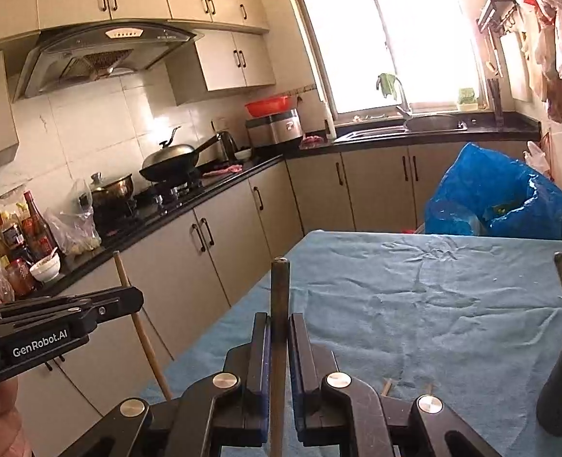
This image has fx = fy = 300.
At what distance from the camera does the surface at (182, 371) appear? 0.372 meters.
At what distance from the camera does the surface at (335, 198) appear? 1.699 meters.
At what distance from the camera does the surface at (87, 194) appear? 0.885 meters.
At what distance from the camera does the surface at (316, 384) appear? 0.076 meters.
